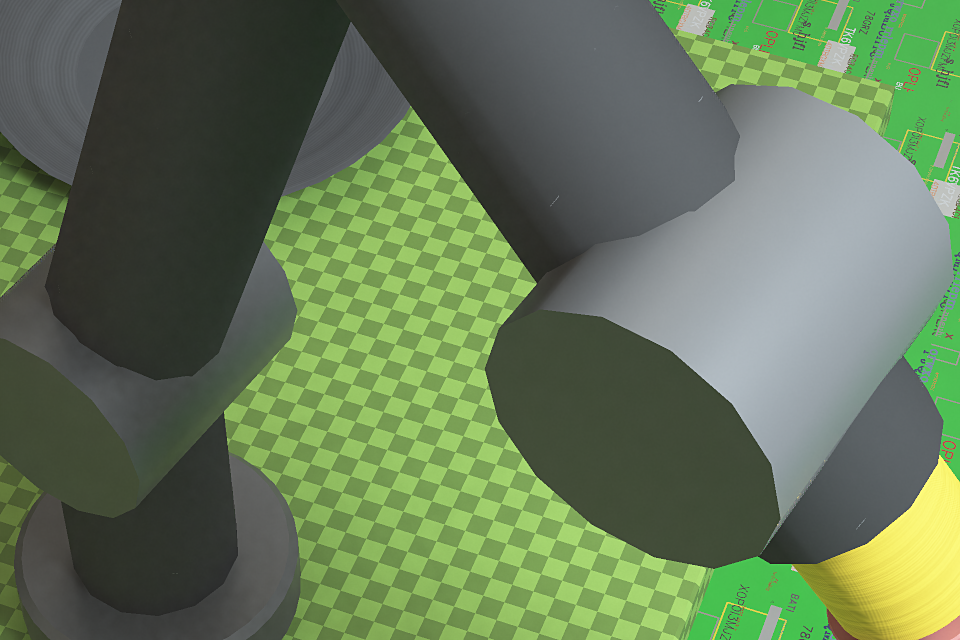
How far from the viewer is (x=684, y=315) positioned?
2.412 ft

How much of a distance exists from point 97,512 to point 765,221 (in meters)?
0.43

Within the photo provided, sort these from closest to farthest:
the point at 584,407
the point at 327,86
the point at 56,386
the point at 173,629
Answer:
the point at 584,407
the point at 56,386
the point at 173,629
the point at 327,86

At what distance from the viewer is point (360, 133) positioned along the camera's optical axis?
4.645ft

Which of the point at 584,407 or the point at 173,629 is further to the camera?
the point at 173,629

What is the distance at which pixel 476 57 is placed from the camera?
2.510 ft

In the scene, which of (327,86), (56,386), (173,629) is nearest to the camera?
(56,386)

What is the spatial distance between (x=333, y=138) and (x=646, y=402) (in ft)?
2.27

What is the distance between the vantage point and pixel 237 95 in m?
0.89

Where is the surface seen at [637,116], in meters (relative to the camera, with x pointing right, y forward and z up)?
(0.045, 0.762, 0.058)

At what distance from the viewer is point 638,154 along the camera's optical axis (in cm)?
76.1

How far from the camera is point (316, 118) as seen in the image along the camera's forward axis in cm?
143.9

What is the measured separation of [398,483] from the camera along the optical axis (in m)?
1.29

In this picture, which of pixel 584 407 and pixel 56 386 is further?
pixel 56 386

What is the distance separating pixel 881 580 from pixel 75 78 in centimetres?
75.1

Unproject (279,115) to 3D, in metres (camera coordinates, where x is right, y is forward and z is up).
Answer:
(-0.068, 0.908, 0.069)

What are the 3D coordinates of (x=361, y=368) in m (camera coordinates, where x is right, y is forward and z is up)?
(-0.059, 1.335, -0.024)

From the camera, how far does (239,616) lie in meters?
1.20

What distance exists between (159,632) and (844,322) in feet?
1.69

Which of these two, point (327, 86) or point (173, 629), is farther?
point (327, 86)

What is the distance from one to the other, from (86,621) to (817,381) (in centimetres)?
53.4

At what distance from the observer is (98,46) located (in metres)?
1.48

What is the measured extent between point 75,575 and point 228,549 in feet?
0.23
